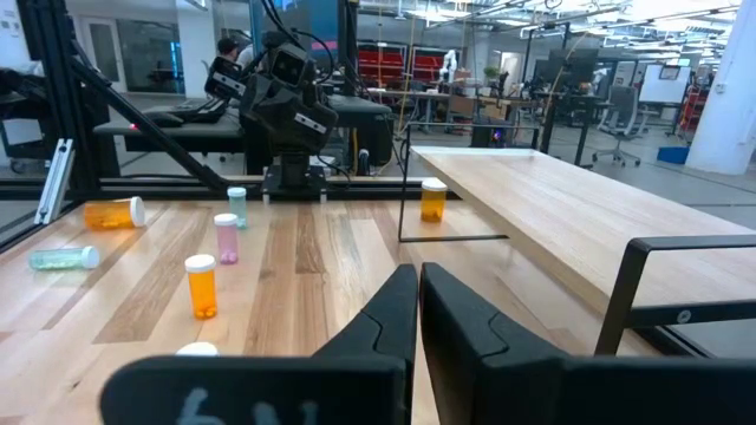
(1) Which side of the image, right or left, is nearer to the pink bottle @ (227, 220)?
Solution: left
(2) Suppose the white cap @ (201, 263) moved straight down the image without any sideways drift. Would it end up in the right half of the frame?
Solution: no
